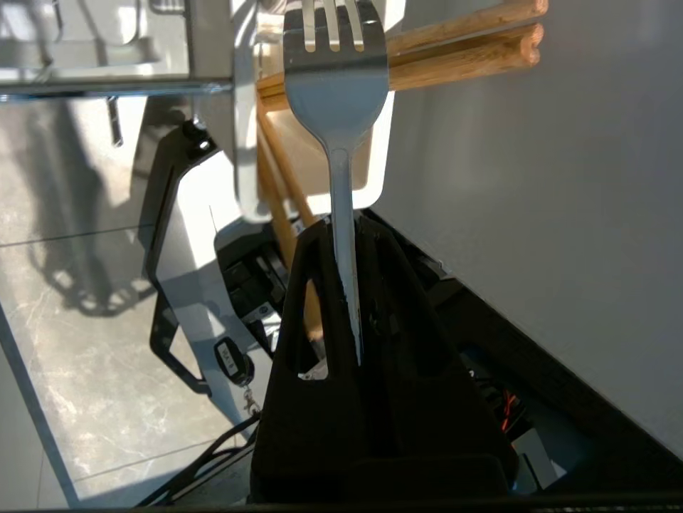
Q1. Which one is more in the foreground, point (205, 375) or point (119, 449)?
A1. point (205, 375)

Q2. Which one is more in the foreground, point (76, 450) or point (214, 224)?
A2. point (214, 224)

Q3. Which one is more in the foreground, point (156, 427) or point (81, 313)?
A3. point (81, 313)

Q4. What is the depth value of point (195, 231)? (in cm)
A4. roughly 59.9 cm

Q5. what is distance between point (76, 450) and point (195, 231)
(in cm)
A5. roughly 75.3 cm

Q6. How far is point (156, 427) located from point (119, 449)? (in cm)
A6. roughly 10.3 cm

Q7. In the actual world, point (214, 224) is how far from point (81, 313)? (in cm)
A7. roughly 44.7 cm

